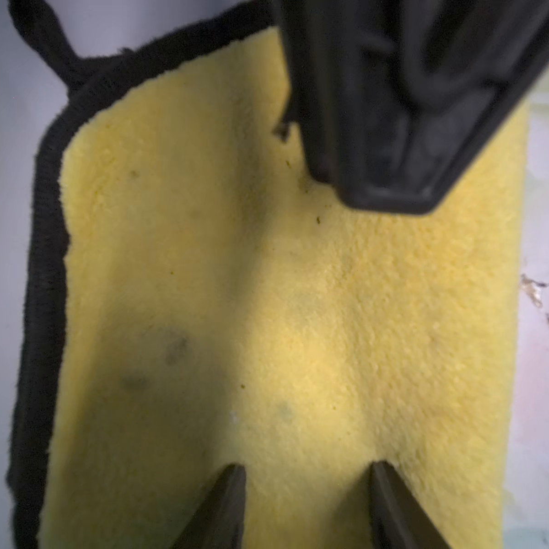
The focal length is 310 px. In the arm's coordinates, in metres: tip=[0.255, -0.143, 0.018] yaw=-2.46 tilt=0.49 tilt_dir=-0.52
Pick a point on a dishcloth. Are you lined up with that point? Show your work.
Dishcloth: pixel (281, 309)
Where the gripper would land: (309, 462)
Error right in the picture ≈ -0.008 m
Error up in the picture ≈ 0.044 m
Picture right, in the arm's axes = (cos(yaw), sin(yaw)) = (cos(-2.46), sin(-2.46)) = (-0.777, -0.630)
Picture up, in the arm's axes = (-sin(yaw), cos(yaw)) = (0.630, -0.777)
Move = error right · picture right + error up · picture up = -0.008 · (-0.777, -0.630) + 0.044 · (0.630, -0.777) = (0.034, -0.029) m
New position = tip + move = (0.255, -0.143) + (0.034, -0.029) = (0.289, -0.172) m
Length of the move = √(0.034² + (-0.029)²) = 0.045 m
Lined up (within 0.02 m)? 0.045 ≥ 0.02, so no
